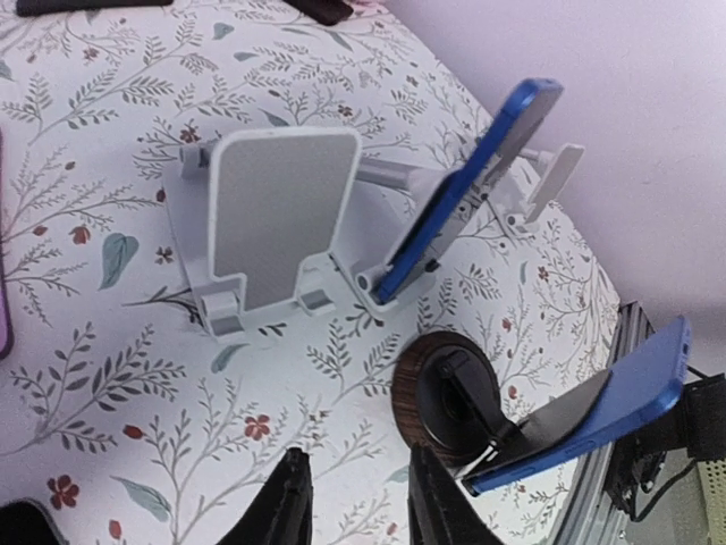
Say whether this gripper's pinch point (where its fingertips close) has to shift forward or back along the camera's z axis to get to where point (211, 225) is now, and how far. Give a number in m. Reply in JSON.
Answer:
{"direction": "forward", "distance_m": 0.044}

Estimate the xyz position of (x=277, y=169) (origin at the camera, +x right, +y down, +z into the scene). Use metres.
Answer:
(-0.031, -0.036, 0.139)

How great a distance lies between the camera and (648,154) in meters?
0.39

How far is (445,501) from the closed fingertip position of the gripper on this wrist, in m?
0.03

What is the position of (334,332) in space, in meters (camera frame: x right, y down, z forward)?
(-0.015, 0.038, 0.224)

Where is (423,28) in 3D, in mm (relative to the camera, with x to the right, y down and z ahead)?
(94, -345, 485)

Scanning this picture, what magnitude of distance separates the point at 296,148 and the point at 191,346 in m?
0.11

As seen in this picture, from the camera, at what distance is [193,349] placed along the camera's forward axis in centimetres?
18.0

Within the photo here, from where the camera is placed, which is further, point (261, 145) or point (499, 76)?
point (499, 76)

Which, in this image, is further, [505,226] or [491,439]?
[505,226]

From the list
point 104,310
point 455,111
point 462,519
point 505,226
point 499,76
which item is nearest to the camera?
point 462,519

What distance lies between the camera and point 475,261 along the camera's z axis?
0.32 meters

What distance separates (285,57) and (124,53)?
0.14m

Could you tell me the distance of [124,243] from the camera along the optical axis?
7.11 inches

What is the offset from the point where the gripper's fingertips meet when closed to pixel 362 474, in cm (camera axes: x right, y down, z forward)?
(0.1, 6.4, 10.2)

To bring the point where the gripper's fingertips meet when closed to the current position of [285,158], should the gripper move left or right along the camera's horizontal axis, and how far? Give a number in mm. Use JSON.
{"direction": "left", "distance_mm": 28}

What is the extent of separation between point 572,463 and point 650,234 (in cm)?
34.3

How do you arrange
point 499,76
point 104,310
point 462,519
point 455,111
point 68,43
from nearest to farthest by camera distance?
point 462,519 < point 104,310 < point 68,43 < point 455,111 < point 499,76

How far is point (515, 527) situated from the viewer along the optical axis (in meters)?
0.23

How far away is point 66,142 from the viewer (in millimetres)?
180

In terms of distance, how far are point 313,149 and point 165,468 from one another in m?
0.16

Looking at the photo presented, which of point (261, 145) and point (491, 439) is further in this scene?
point (491, 439)

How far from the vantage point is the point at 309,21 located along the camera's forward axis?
1.139 feet

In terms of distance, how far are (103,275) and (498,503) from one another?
29.0 cm

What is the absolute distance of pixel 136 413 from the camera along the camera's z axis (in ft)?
0.50

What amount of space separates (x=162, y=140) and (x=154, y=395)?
15.4 centimetres

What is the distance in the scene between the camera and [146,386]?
16.1cm
